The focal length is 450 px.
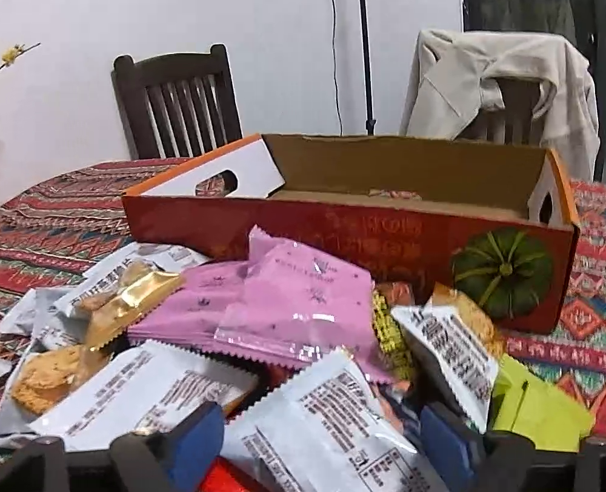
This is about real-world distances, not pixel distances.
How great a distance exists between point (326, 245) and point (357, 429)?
0.151 metres

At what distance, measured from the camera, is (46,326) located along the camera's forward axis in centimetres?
25.1

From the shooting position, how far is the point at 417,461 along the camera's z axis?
130 mm

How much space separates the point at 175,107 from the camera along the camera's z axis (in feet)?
3.533

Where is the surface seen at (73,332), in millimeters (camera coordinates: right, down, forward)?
(-138, 48, 243)

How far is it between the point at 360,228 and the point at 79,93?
845 mm

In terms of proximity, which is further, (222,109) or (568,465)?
(222,109)

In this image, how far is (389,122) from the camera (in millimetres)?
1793

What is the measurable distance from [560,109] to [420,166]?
32.10 inches

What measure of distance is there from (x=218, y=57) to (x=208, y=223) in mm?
1041

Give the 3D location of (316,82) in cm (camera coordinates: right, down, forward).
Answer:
(4.4, -62.7, 164.1)

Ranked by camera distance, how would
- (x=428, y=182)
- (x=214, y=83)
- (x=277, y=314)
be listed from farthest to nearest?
1. (x=214, y=83)
2. (x=428, y=182)
3. (x=277, y=314)

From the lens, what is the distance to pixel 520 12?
1.732 m

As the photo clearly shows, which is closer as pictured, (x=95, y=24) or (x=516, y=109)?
(x=95, y=24)

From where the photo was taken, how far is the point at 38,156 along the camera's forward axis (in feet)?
2.580

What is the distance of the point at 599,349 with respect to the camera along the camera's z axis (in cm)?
21.6

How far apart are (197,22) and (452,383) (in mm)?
1218

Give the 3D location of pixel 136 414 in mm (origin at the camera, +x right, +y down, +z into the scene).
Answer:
(-66, 64, 159)

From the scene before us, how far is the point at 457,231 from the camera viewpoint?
9.30 inches

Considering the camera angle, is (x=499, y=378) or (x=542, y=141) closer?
(x=499, y=378)

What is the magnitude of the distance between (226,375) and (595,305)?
24.2 centimetres

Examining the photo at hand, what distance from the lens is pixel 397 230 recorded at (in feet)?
0.824

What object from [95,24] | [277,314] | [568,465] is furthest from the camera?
[95,24]
